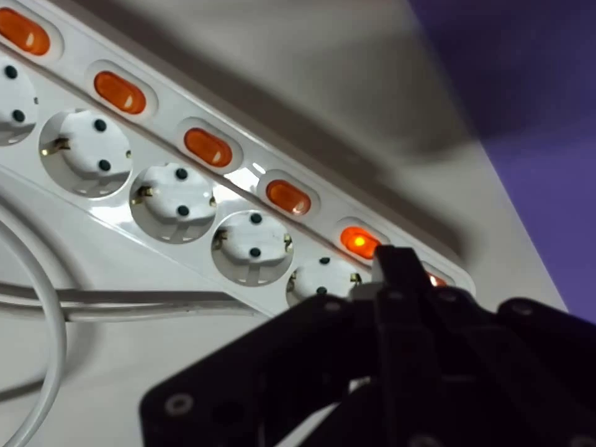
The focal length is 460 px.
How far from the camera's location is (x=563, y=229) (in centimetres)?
25.6

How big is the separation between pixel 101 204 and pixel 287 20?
121mm

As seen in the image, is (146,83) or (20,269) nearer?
(146,83)

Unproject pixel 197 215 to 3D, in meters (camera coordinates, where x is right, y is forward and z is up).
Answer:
(-0.050, 0.231, 0.004)

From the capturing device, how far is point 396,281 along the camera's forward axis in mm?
138

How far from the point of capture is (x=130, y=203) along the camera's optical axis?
212mm

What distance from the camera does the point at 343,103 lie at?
23.0 centimetres

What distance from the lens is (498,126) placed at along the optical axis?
0.768 feet

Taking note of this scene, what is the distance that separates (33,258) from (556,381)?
250 mm

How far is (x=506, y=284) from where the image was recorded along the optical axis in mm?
270

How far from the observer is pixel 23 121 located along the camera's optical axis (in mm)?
214

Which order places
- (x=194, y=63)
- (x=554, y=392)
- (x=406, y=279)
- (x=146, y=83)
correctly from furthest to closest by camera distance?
(x=194, y=63) > (x=146, y=83) > (x=406, y=279) > (x=554, y=392)

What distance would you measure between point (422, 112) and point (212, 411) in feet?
0.624

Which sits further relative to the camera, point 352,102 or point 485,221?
point 485,221

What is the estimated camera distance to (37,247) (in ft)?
0.863

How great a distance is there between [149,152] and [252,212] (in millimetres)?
52

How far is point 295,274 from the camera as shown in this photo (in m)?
0.239

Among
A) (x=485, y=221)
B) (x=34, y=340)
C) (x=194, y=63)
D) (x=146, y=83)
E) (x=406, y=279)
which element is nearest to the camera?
(x=406, y=279)

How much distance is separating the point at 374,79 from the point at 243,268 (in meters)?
0.116

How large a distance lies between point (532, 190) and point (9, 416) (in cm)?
35.7

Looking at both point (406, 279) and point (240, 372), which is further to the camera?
point (406, 279)

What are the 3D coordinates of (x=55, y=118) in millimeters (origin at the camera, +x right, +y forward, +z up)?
(-104, 201, 45)

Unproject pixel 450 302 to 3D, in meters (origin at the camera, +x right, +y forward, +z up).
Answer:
(0.042, 0.123, -0.022)
